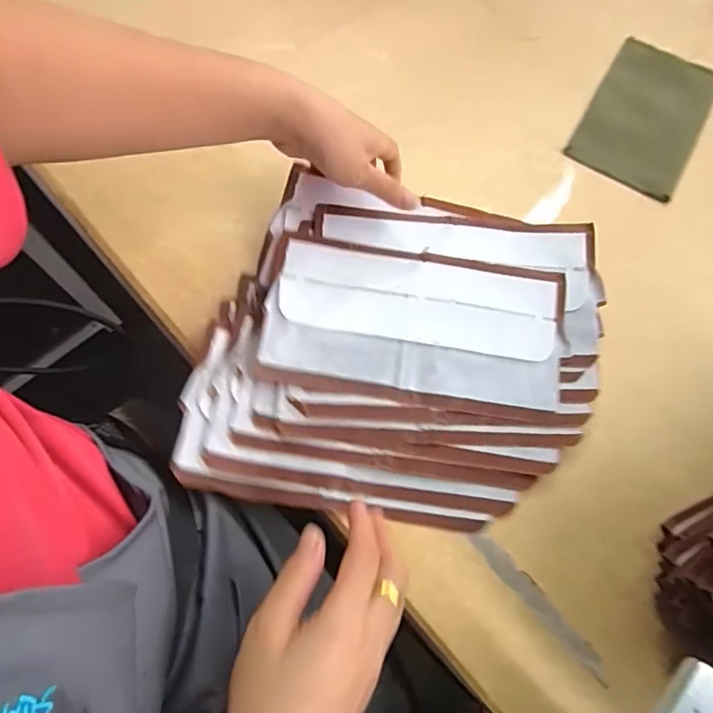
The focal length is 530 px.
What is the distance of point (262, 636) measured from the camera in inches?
9.51

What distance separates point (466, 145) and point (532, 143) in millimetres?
63

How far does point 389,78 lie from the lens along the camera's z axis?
540mm

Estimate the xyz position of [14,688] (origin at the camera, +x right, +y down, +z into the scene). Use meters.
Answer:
(-0.092, 0.090, 0.143)

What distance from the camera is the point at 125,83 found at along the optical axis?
304 mm

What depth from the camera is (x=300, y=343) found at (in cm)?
39.4

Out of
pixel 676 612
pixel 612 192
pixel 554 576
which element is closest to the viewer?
pixel 676 612

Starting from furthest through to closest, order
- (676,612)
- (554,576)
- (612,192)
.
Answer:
(612,192), (554,576), (676,612)

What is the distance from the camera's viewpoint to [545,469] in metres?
0.386

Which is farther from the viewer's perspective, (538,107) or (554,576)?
(538,107)

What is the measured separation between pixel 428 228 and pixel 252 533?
0.911 feet

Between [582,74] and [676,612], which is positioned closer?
[676,612]

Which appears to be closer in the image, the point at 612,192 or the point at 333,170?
the point at 333,170

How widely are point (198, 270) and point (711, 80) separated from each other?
533 mm

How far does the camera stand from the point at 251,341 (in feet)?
1.334

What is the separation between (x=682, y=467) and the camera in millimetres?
409

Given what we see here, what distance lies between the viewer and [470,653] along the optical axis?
34.5 cm

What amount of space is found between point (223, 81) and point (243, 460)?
0.246 metres

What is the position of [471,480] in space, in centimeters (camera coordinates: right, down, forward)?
(8.5, 9.2, 38.6)

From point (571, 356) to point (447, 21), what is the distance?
15.16 inches

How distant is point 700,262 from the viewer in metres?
0.462

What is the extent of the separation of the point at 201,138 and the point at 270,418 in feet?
0.644

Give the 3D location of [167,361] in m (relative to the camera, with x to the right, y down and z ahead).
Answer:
(-0.214, 0.006, 0.604)
